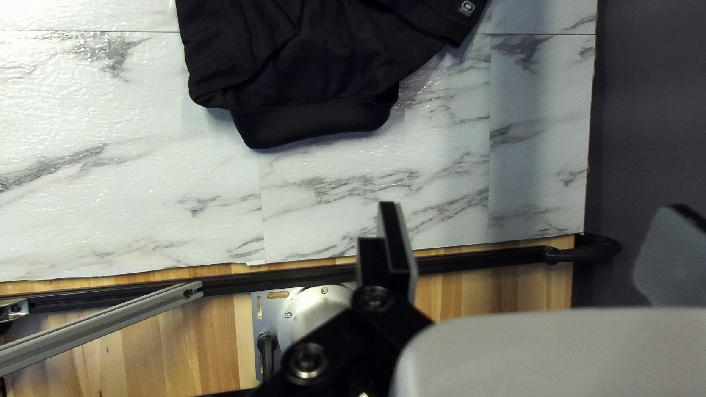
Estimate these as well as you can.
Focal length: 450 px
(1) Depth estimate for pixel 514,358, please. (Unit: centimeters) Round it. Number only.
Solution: 7
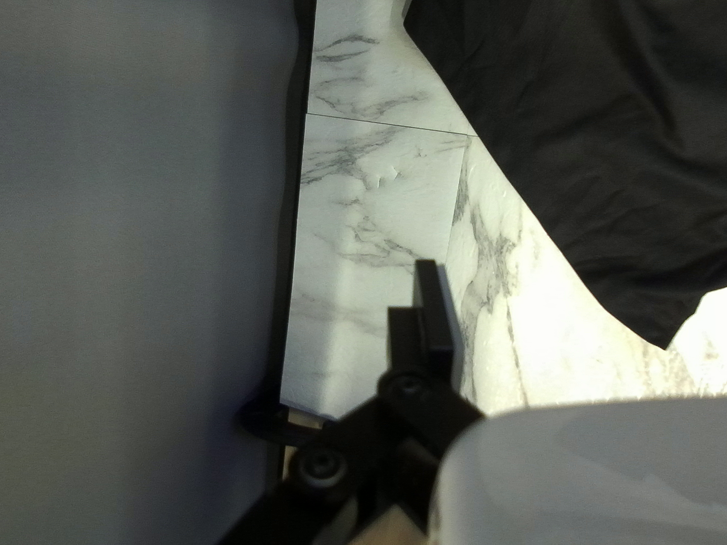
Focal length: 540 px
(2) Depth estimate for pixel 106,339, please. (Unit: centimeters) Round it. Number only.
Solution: 40
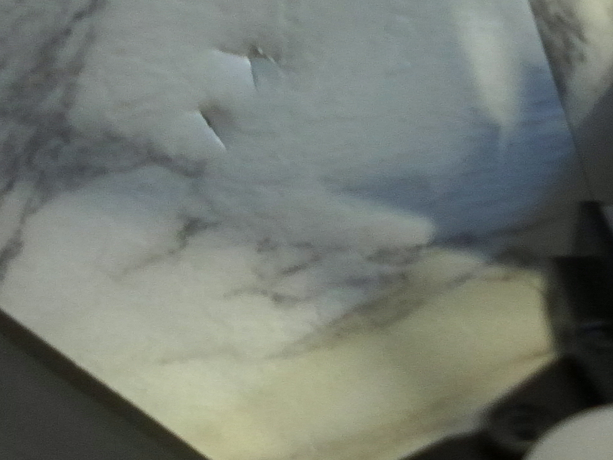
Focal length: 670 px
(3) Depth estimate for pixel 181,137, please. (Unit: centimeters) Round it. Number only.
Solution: 16
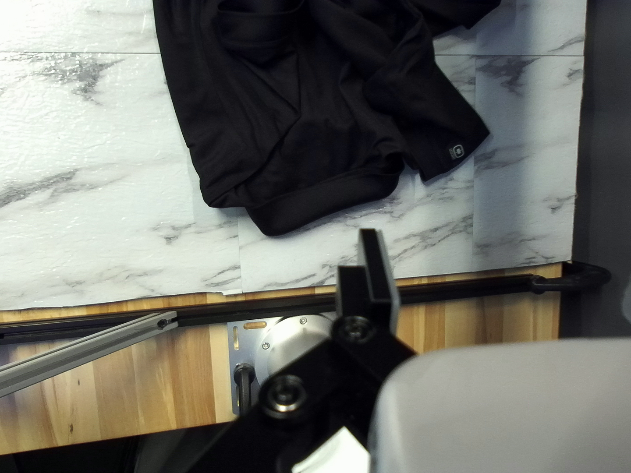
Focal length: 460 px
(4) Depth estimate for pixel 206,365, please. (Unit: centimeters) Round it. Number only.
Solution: 57
